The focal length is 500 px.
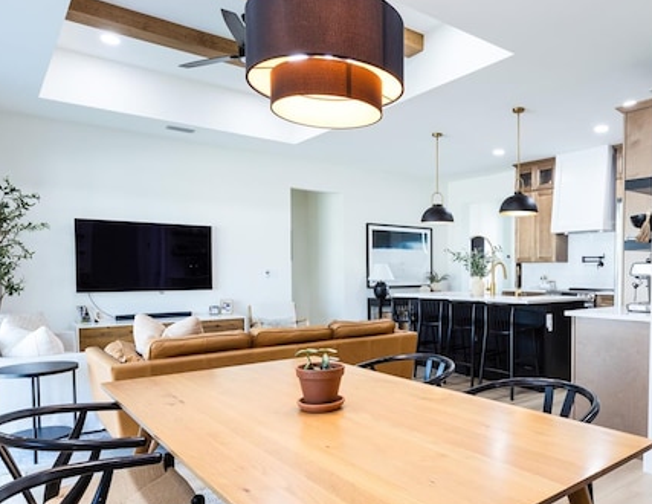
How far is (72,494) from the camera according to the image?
4.44 feet

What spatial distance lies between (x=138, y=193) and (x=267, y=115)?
1.79 m

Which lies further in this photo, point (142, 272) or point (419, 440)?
point (142, 272)

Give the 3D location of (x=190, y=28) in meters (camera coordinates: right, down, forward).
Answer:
(-1.12, -1.85, 4.43)

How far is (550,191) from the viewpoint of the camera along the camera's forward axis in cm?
707

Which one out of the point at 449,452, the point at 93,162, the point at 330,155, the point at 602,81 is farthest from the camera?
the point at 330,155

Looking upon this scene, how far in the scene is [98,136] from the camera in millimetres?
5892

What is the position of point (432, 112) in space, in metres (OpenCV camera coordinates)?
(1.07, -1.37, 5.02)

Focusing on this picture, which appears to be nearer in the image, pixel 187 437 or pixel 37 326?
pixel 187 437

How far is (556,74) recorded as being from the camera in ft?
13.2

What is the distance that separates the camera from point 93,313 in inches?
224

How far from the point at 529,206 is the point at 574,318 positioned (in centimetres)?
204

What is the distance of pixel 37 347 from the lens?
149 inches

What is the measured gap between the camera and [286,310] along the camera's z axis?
691 cm

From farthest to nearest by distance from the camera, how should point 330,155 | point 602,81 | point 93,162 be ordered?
point 330,155
point 93,162
point 602,81

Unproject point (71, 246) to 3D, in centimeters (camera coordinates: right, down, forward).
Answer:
(-276, -4, 567)

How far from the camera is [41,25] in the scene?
3.42 meters

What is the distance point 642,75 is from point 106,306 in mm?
5712

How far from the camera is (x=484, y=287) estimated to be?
553cm

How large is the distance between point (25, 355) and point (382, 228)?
5434 millimetres

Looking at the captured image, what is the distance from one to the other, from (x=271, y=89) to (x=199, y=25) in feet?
10.1

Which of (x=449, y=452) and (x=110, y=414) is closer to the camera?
(x=449, y=452)

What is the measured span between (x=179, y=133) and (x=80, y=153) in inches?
42.4
